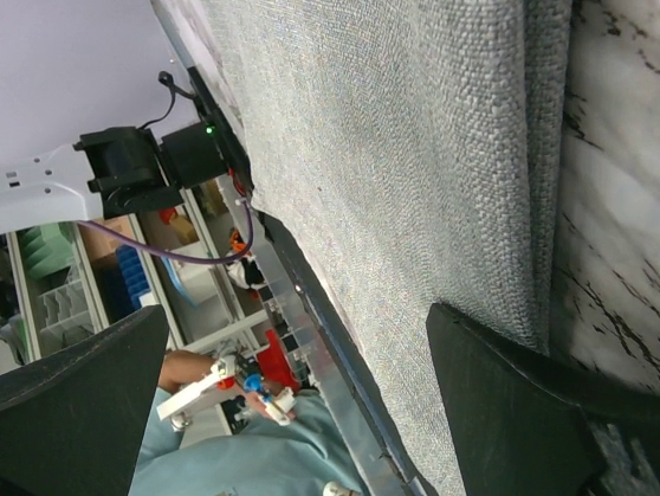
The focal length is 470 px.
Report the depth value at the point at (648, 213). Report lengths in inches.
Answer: 2.6 in
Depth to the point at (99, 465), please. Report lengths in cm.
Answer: 10.1 cm
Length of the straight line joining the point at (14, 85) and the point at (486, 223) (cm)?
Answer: 75.2 cm
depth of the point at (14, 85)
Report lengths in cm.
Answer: 63.4 cm
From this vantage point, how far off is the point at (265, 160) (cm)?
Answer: 33.2 cm
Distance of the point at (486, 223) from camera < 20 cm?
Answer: yep
